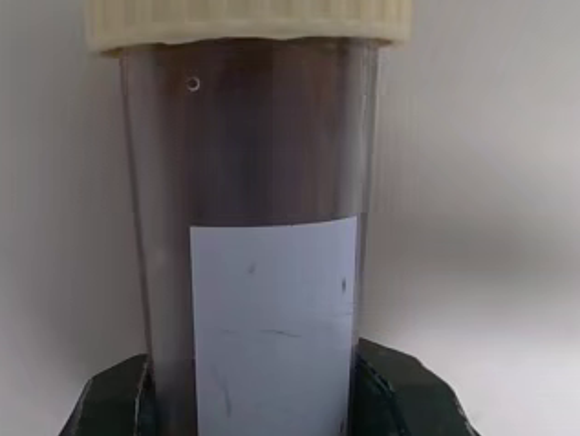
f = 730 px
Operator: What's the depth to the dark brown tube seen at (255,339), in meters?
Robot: Approximately 0.072 meters.
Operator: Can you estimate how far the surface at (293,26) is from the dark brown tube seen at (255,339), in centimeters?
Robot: My estimate is 3.0 centimeters.
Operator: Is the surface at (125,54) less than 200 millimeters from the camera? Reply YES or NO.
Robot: YES
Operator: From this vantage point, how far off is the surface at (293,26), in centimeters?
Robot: 6.7 centimeters, roughly.
